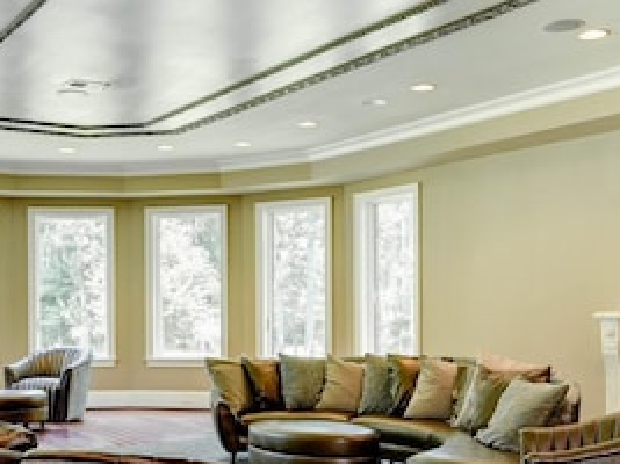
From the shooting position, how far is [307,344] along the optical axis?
10219 mm

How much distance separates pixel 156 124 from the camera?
8.15 meters

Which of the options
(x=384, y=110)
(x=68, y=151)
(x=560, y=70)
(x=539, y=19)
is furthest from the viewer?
(x=68, y=151)

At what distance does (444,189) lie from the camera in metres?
8.72

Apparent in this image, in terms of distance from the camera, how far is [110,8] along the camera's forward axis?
4.92 meters

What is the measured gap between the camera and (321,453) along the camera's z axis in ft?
18.6

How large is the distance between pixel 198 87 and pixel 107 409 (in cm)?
532

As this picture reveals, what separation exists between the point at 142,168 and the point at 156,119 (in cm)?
235

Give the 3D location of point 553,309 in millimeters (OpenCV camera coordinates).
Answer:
(2083, 679, 7507)

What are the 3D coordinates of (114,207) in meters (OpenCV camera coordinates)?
(-2.49, -0.30, 10.97)

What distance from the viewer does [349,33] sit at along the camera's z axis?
18.1ft

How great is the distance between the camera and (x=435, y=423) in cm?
616

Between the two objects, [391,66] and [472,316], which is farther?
[472,316]

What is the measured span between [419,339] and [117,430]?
3.29m

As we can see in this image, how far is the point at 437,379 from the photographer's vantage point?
645cm

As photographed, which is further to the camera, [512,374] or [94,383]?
[94,383]

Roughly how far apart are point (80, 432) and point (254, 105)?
12.8 ft

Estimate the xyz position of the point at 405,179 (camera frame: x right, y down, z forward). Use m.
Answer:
(0.99, -0.53, 9.22)

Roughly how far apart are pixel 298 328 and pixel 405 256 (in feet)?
5.81

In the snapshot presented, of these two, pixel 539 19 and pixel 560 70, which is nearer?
pixel 539 19

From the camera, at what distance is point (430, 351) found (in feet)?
28.8

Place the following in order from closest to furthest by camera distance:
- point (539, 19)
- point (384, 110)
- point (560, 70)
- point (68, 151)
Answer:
point (539, 19) < point (560, 70) < point (384, 110) < point (68, 151)

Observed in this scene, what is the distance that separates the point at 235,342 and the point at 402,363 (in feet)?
13.7
